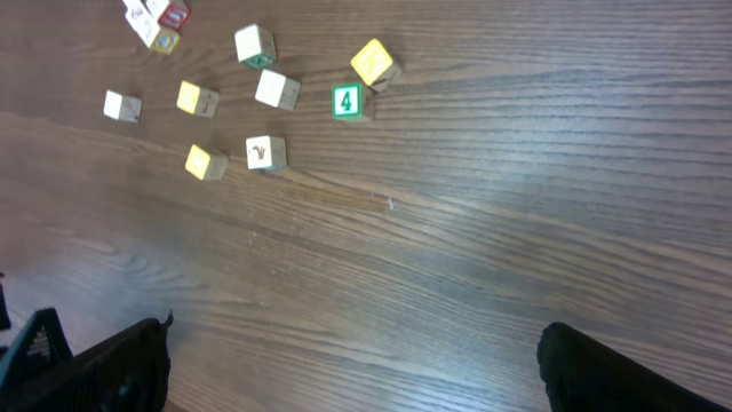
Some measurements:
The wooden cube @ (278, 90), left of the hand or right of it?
Left for the wooden cube @ (278, 90).
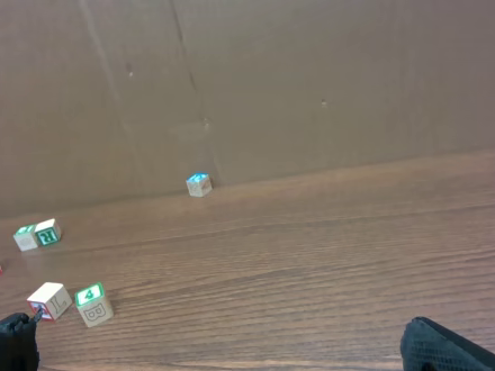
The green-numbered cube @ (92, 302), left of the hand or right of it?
Left for the green-numbered cube @ (92, 302).
